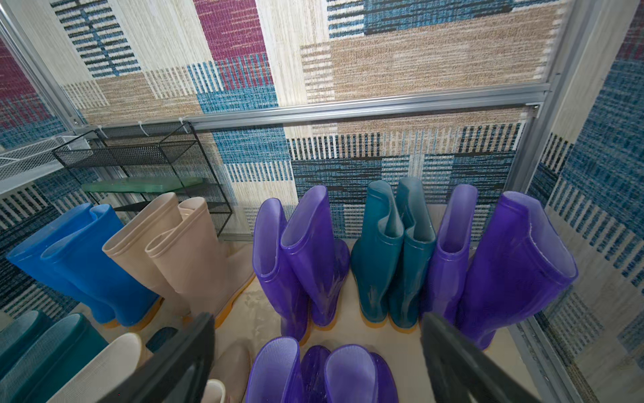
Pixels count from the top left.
If you sort the paper-stuffed beige boot located at x=209, y=277 and the purple boot located at x=524, y=267 by negative x ascending, which is at index 0, the paper-stuffed beige boot located at x=209, y=277 or the purple boot located at x=524, y=267?
the purple boot
Which direction, as seen by the camera, would carry the purple boot located at x=524, y=267 away from the paper-stuffed beige boot located at x=209, y=277 rather than toward it: right or left?
right
If the camera's view of one object were obstructed by the other after lining them up, which would be doing the obstructing, the purple boot located at x=524, y=267 or the paper-stuffed beige boot located at x=209, y=277?
the purple boot
If this scene were split into depth-ordered layers for compositing, would the layer for the purple boot located at x=524, y=267 sit above the layer for the paper-stuffed beige boot located at x=209, y=277?
yes
